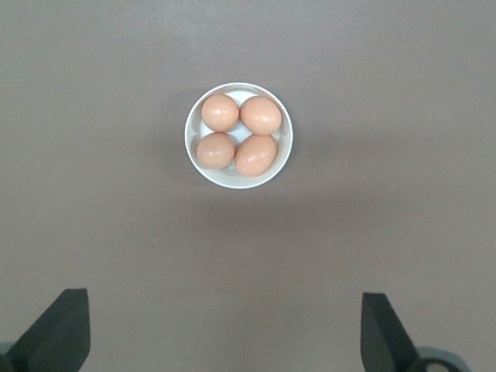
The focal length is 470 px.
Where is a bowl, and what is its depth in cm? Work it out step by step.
Location: (228, 178)
Edges: (185, 136), (292, 136)
Span in pixels = 292 - 185 = 107 px
Real span ≈ 12.1 cm
Distance from the camera = focal length * real span / span in pixels = 470 * 12.1 / 107 = 53.1 cm
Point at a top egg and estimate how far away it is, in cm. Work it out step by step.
Location: (261, 114)
Edges: (246, 100), (276, 130)
Span in pixels = sqrt((276 - 246)^2 + (130 - 100)^2) = 42 px
Real span ≈ 4.7 cm
Distance from the camera = focal length * real span / span in pixels = 470 * 4.7 / 42 = 52.6 cm
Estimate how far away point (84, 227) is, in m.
0.58
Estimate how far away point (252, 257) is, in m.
0.59
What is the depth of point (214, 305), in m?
0.60
